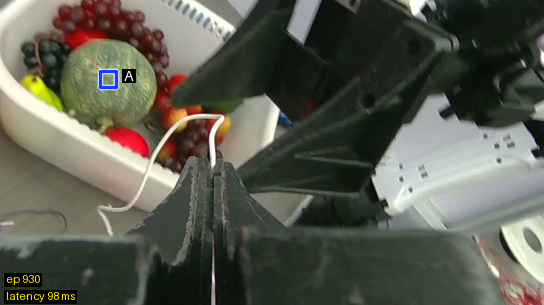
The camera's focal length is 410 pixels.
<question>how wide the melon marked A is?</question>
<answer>Approx. 12 cm</answer>
